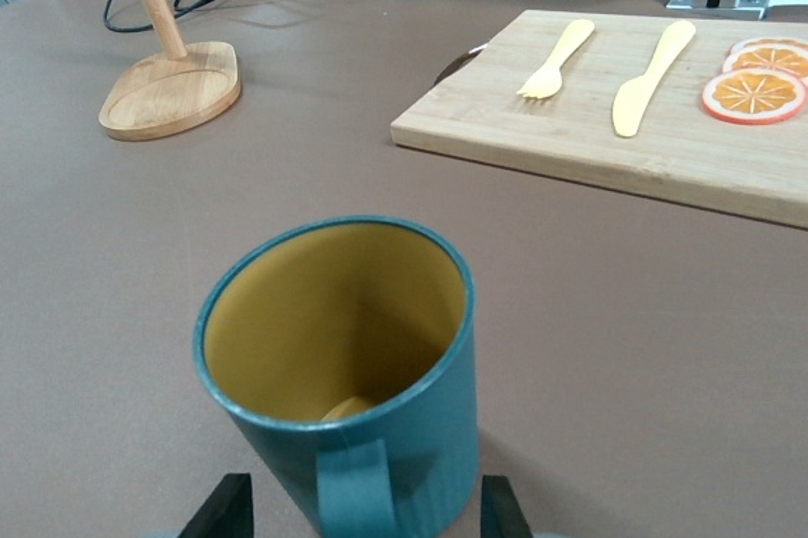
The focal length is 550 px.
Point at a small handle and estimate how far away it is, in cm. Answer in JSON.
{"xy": [581, 28], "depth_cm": 45.3}
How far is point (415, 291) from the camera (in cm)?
19.5
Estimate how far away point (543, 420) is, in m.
0.230
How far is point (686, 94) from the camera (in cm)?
36.7
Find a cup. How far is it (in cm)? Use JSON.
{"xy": [333, 335], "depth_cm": 21.8}
